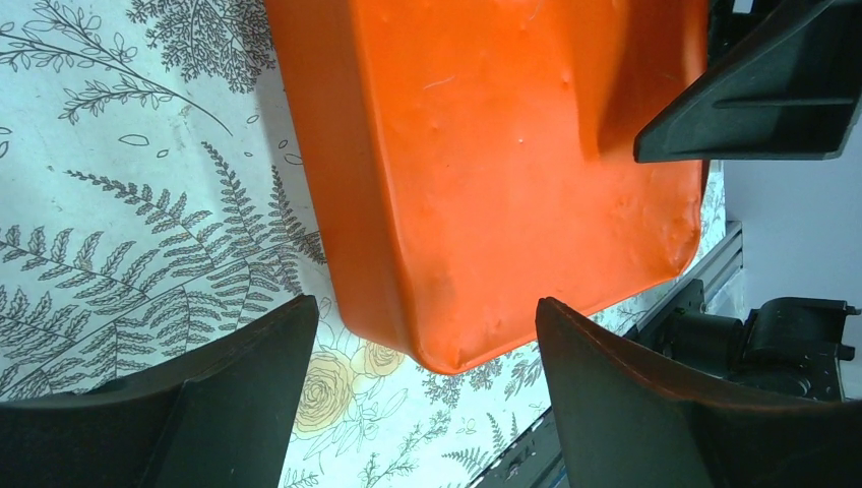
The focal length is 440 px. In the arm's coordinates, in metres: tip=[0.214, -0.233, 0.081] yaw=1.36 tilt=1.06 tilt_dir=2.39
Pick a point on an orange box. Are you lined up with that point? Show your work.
Orange box: at (474, 104)
Spot straight below the gripper: (397, 298)
Offset right in the image ~ 0.025 m
Offset up in the image ~ 0.074 m
Image right, in the arm's axes = (cos(yaw), sin(yaw)) = (cos(1.36), sin(1.36)) = (0.209, 0.978)
Image up, in the arm's axes = (-sin(yaw), cos(yaw)) = (-0.978, 0.209)
Move = offset right * image right + offset up * image up = 0.025 * (0.209, 0.978) + 0.074 * (-0.978, 0.209) = (-0.067, 0.040) m
Target = tip + move = (0.214, -0.233) + (-0.067, 0.040) = (0.147, -0.193) m
Length of the move = sqrt((-0.067)**2 + 0.040**2) = 0.078 m
Lined up (within 0.02 m)? 0.078 >= 0.02, so no
